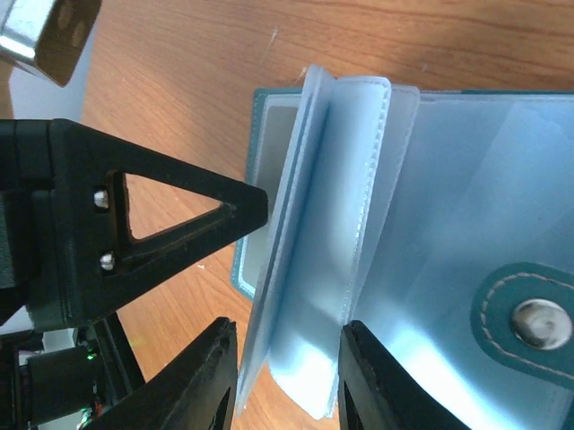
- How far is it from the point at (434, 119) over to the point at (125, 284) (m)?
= 0.115
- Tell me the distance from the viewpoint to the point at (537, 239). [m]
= 0.091
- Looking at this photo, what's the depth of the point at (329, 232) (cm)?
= 10.7
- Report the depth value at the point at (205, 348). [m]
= 0.072
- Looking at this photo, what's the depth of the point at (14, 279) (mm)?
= 96
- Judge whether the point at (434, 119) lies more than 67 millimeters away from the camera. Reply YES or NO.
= YES.
